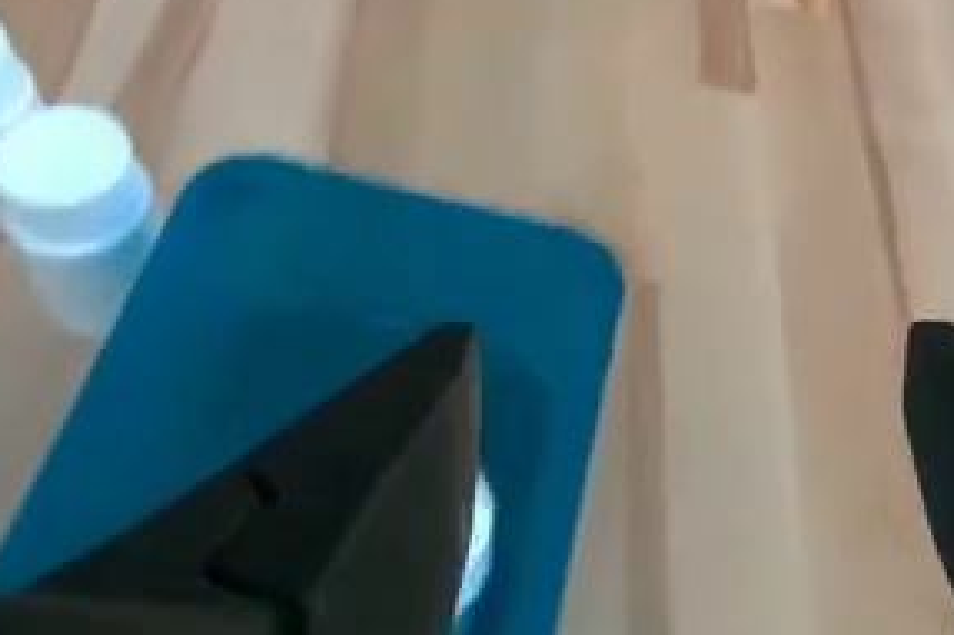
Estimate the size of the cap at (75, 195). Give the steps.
Physical size ≈ 4.2 cm
Opposite edges: (34, 114), (100, 245)
Size in pixels = √((100 - 34)² + (245 - 114)²) = 147 px
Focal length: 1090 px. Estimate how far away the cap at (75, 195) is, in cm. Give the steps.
Depth = focal length · physical size / size in pixels = 1090 · 4.2 / 147 = 31.1 cm
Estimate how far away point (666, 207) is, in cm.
40.8
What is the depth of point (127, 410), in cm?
28.3
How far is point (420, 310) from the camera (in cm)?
34.9
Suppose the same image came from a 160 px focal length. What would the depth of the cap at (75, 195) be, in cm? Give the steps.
Depth = focal length · physical size / size in pixels = 160 · 4.2 / 147 = 4.6 cm
